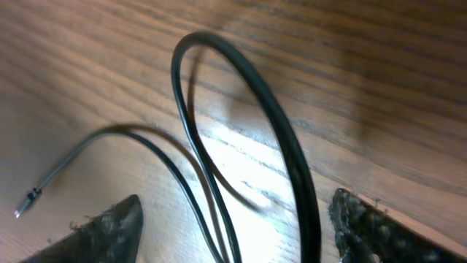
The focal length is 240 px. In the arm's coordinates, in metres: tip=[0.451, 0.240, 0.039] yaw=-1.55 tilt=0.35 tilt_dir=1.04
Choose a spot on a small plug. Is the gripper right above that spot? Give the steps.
Small plug: pixel (33, 196)
Where the gripper would land: (255, 171)
Offset right in the picture ≈ -0.211 m
Offset up in the picture ≈ -0.058 m
Picture right, in the arm's axes = (cos(yaw), sin(yaw)) = (cos(-1.55), sin(-1.55)) = (0.021, -1.000)
Picture up, in the arm's axes = (-sin(yaw), cos(yaw)) = (1.000, 0.021)
Move = offset right · picture right + offset up · picture up = -0.211 · (0.021, -1.000) + (-0.058) · (1.000, 0.021) = (-0.062, 0.210) m
Goal = tip + move = (0.451, 0.240) + (-0.062, 0.210) = (0.389, 0.450) m
Length of the move = √((-0.062)² + 0.210²) = 0.219 m
Lined up (within 0.02 m)? 0.219 ≥ 0.02, so no
